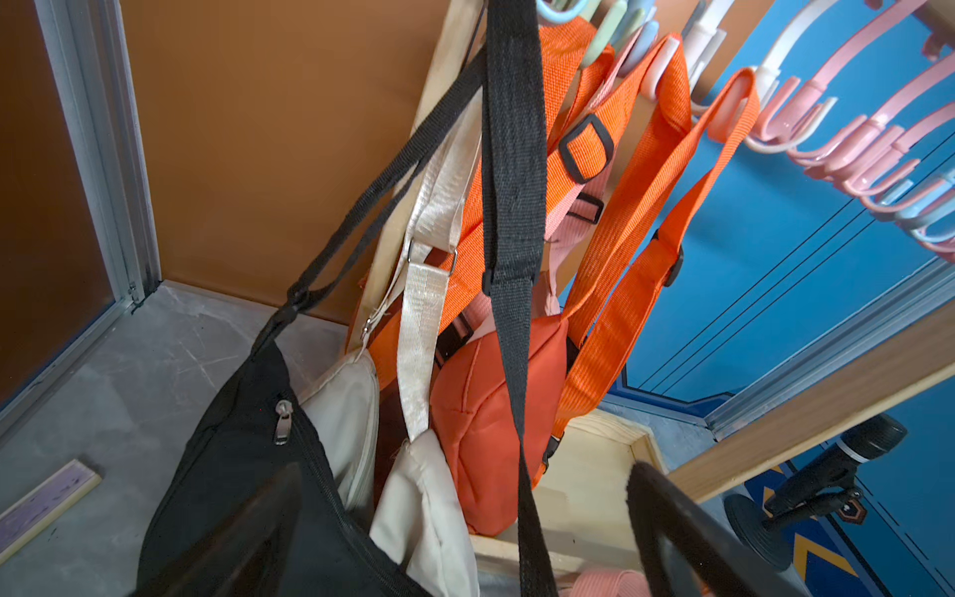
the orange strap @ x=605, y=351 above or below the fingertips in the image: above
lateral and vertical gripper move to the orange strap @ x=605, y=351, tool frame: 13 centimetres to the right / 10 centimetres down
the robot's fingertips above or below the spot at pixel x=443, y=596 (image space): above
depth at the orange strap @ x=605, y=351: 31 centimetres
